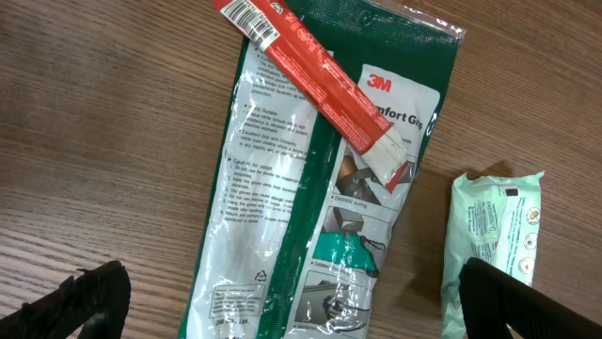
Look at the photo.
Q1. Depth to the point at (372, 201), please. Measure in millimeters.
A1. I'd estimate 203 mm.

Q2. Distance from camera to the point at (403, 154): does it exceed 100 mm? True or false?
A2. true

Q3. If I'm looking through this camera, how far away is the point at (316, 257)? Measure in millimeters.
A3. About 206 mm from the camera.

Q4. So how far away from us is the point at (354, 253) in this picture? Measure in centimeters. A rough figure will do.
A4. Depth: 21 cm.

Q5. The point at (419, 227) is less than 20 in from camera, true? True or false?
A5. true

